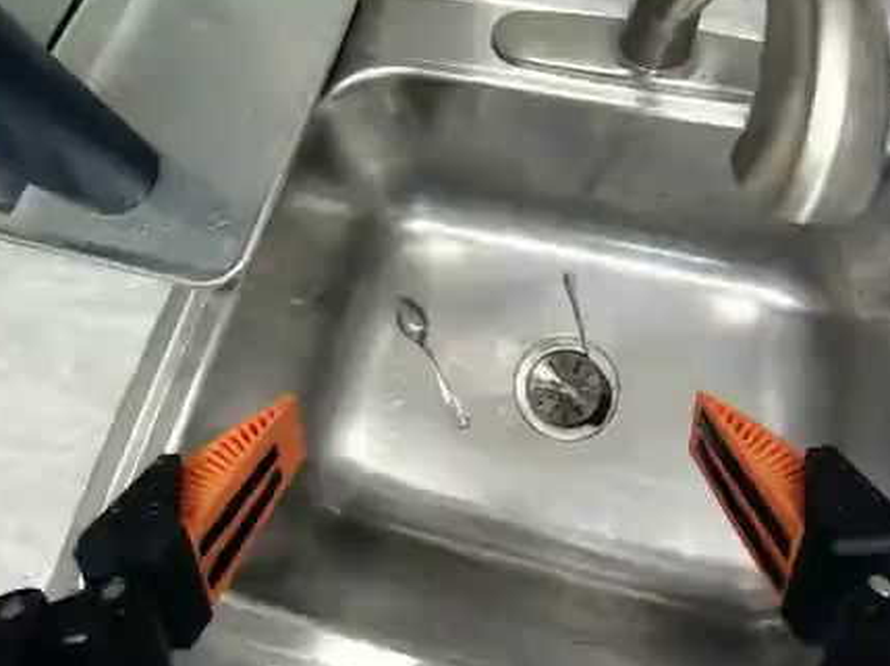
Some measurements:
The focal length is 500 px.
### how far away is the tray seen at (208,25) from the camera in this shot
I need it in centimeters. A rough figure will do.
about 44 cm

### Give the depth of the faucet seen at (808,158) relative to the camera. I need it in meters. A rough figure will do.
about 0.17 m

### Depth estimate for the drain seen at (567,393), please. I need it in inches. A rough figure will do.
about 21 in

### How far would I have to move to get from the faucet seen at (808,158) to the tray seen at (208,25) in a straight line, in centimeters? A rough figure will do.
about 49 cm

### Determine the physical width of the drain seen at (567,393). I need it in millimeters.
about 109 mm

